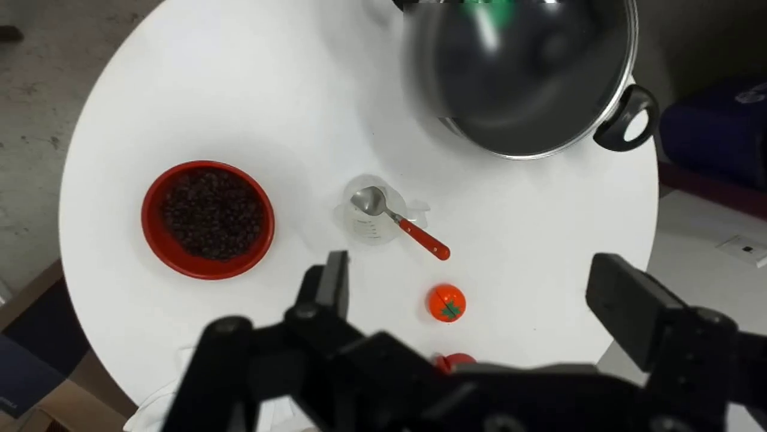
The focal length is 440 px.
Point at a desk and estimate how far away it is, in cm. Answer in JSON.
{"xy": [270, 102], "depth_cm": 57.1}
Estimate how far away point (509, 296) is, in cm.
73.1
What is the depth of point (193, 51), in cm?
53.9
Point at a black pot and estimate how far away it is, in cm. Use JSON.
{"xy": [540, 78], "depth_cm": 61.2}
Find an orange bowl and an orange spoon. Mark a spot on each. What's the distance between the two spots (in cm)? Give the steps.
Orange bowl: at (180, 255), depth ~ 58.6 cm
Orange spoon: at (410, 228), depth ~ 56.1 cm
Gap across the image ~ 30.7 cm
Depth gap = 58.6 - 56.1 = 2.5 cm
Distance = sqrt(gap across the image**2 + depth gap**2) = sqrt(30.7**2 + 2.5**2) = 30.8 cm
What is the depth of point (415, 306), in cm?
71.0
